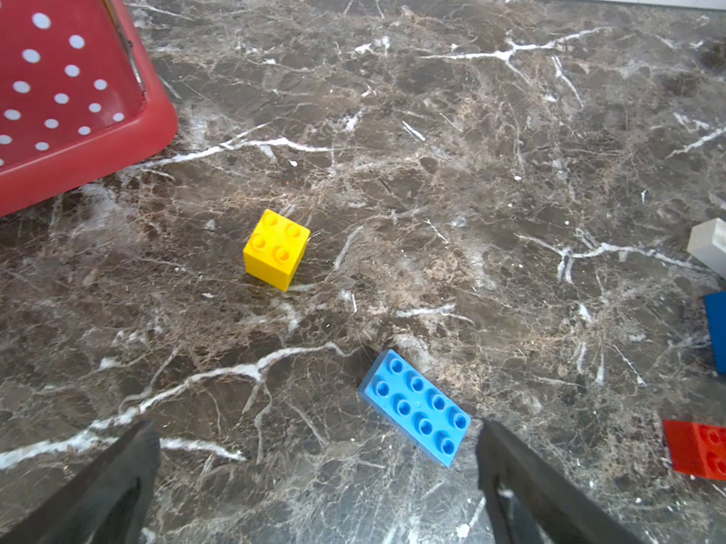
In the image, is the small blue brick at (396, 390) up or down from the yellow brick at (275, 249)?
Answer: down
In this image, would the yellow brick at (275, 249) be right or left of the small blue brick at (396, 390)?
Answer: left
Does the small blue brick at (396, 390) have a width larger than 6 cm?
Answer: no
